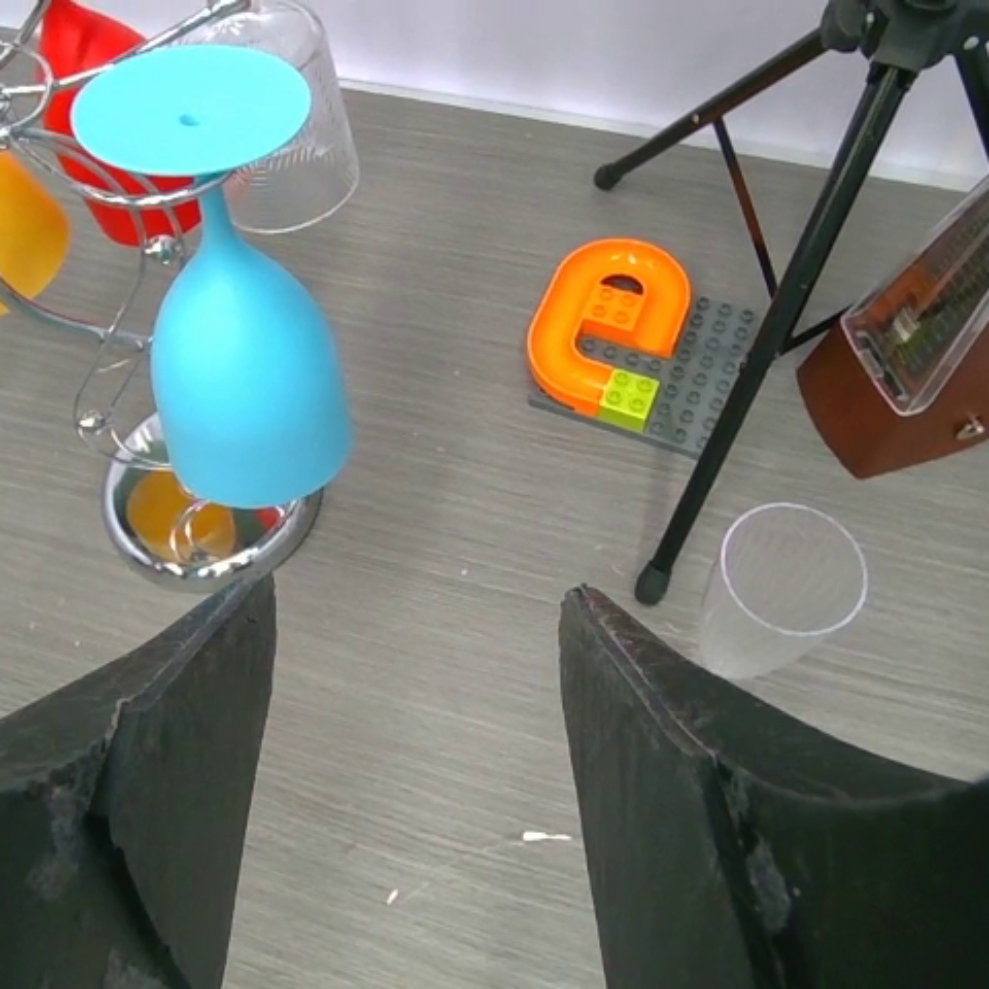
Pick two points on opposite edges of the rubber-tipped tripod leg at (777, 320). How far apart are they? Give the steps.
True size ≈ 30.6 cm
Edges: (643, 603), (896, 69)
Size in the image = √((896 - 643)² + (603 - 69)²) = 591 px
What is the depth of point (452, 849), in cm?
49.4
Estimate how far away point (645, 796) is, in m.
0.090
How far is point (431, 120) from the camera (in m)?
0.760
